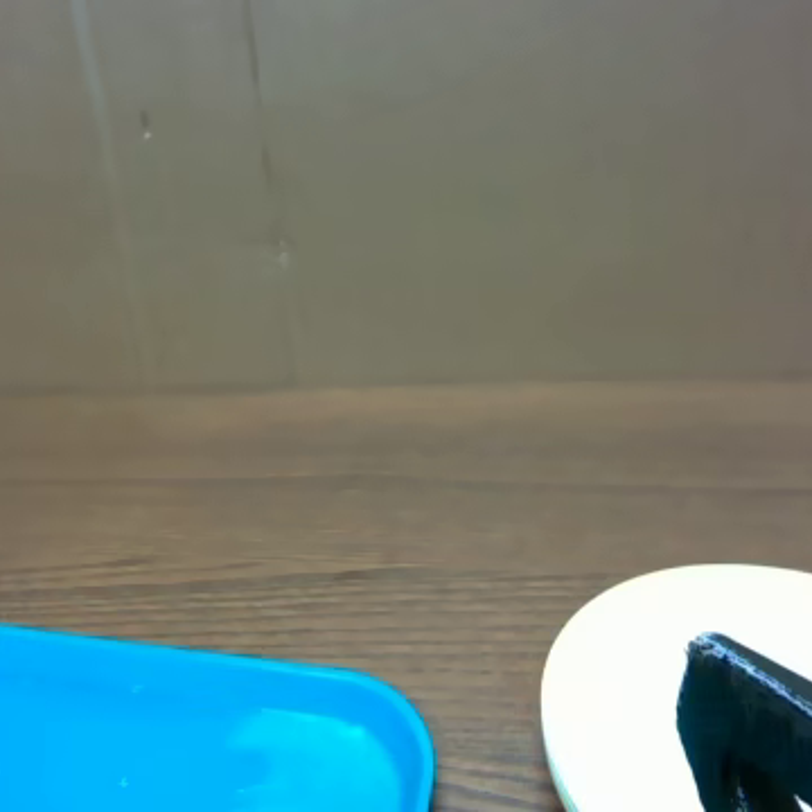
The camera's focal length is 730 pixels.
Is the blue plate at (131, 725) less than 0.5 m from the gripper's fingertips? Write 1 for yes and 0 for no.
1

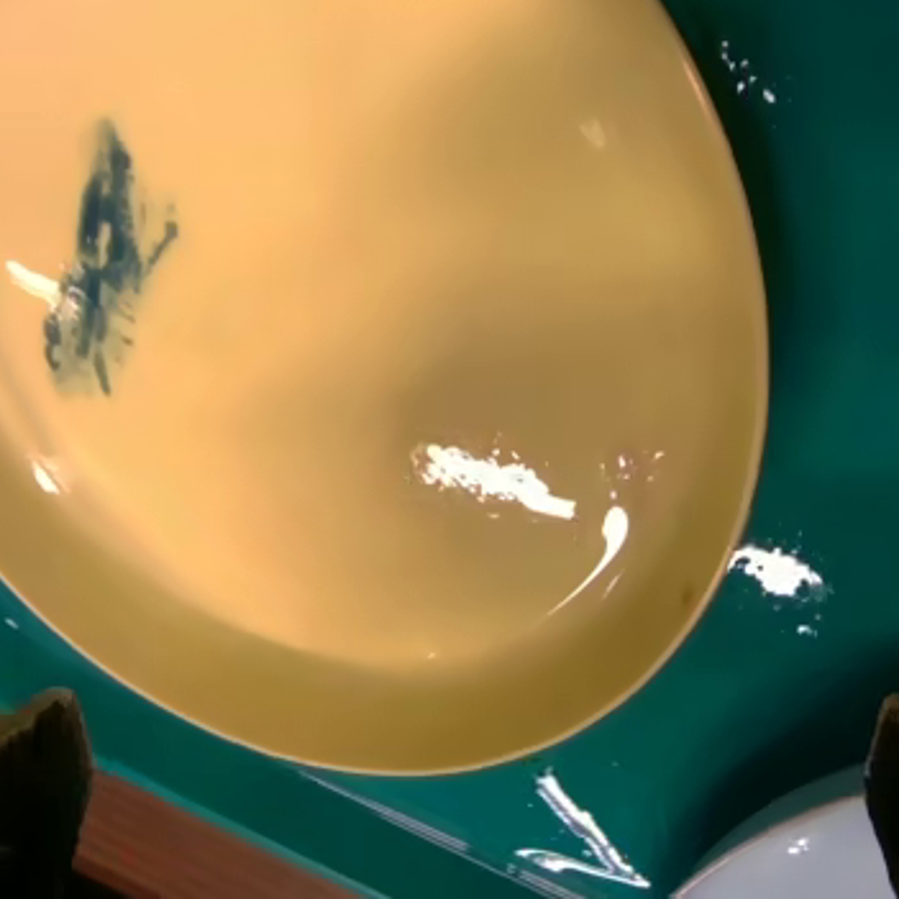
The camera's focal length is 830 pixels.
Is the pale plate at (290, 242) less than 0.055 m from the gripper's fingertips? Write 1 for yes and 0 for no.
0

